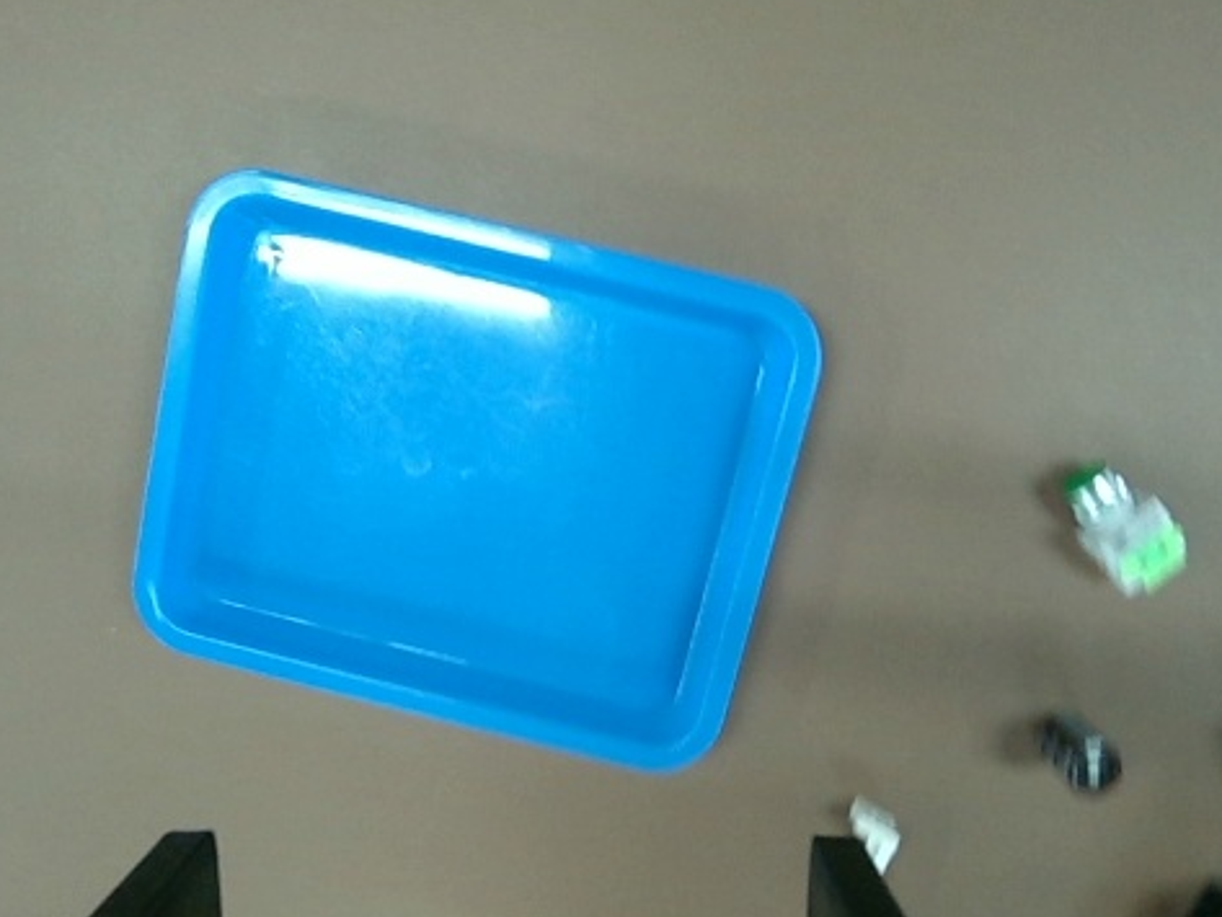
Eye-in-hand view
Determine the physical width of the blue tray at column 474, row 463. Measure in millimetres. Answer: 334 mm
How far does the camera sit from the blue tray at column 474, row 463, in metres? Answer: 0.552 m
